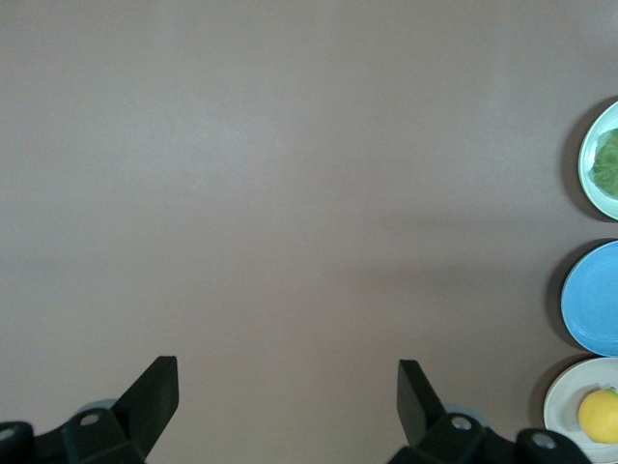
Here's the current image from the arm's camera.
From the camera's point of view, how much farther is the lemon near (600, 413) than point (148, 391)? 19.2 inches
Quick sanity check: point (389, 213) more than 40 inches out from the camera? Reply YES or NO. NO
How far away from the viewer does point (521, 356) sit? 25.2 inches
What's the range from the camera to point (136, 153)? 23.8 inches
Can you estimate how far point (521, 356) is from the lemon near (600, 413)? 5.6 inches
How far is point (332, 407) from me, looking through this camera? 26.2 inches
